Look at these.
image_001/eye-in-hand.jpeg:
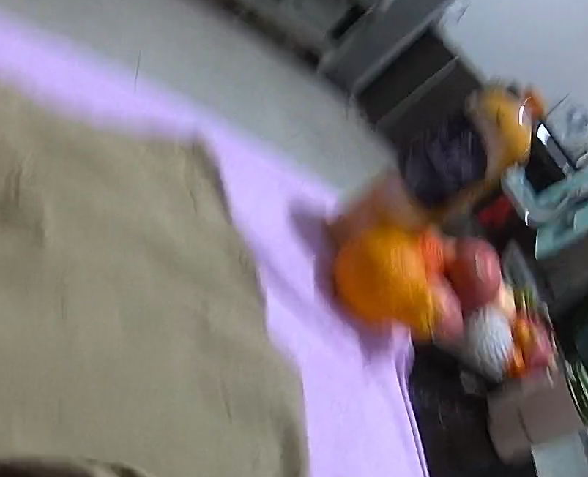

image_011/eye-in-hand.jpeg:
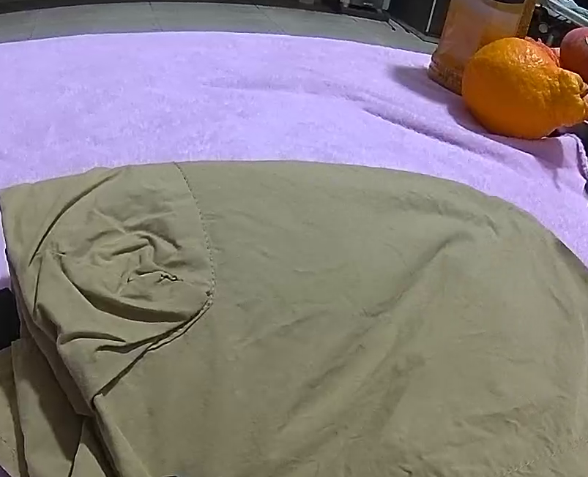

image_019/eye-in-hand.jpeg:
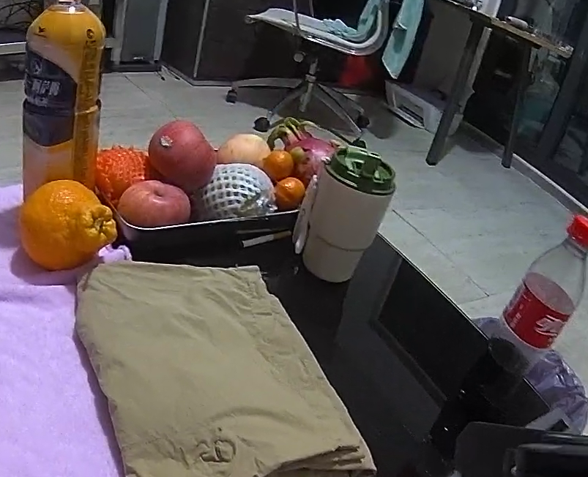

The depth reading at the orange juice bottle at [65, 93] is 521 mm.
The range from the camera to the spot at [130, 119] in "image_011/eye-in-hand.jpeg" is 359 mm.
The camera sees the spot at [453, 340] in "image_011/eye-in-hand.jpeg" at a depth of 192 mm.
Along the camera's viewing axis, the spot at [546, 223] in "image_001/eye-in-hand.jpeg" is 1996 mm out.
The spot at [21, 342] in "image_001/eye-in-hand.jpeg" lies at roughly 266 mm from the camera.
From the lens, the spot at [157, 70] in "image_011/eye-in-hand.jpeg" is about 437 mm away.
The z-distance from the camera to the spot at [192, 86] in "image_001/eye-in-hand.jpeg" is 1561 mm.
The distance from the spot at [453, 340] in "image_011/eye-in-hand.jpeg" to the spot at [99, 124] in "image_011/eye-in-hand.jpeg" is 268 mm.
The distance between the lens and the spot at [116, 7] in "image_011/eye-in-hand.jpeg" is 1922 mm.
